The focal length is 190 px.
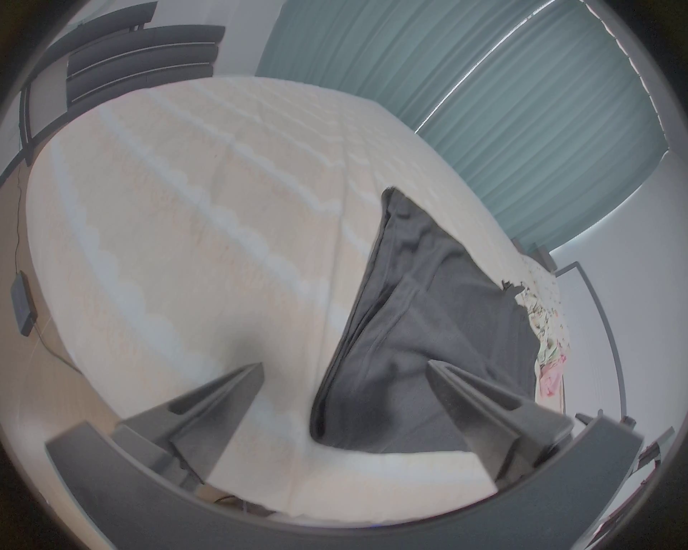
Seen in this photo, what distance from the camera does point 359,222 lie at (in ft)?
0.626

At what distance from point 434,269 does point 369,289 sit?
113 mm

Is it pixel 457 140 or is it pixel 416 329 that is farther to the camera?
pixel 457 140

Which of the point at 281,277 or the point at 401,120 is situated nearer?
the point at 281,277

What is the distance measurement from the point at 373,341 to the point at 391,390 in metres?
0.040

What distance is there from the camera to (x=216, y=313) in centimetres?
8.9

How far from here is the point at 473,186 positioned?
1284mm

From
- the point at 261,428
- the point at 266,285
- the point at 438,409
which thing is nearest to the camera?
the point at 261,428

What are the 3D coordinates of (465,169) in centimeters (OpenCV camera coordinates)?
(99.8, -86.5, 122.3)

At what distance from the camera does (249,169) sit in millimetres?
145

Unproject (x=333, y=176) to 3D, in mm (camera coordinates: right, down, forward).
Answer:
(-12, -116, 203)

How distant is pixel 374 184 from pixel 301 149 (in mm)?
110

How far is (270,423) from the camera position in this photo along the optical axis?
8.0 cm

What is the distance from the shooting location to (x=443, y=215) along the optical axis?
1.176ft

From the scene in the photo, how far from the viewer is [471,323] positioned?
222 millimetres

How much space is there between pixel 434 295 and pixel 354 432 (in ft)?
0.529

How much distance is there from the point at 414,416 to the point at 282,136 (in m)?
0.329

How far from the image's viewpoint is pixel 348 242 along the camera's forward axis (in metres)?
0.168

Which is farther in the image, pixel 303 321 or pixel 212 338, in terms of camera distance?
pixel 303 321

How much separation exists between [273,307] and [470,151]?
175.4 centimetres

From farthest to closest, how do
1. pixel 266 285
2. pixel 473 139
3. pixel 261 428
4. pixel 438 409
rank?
pixel 473 139, pixel 438 409, pixel 266 285, pixel 261 428

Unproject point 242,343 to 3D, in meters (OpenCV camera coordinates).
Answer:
(-0.055, 0.037, 0.091)

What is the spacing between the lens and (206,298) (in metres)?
0.089
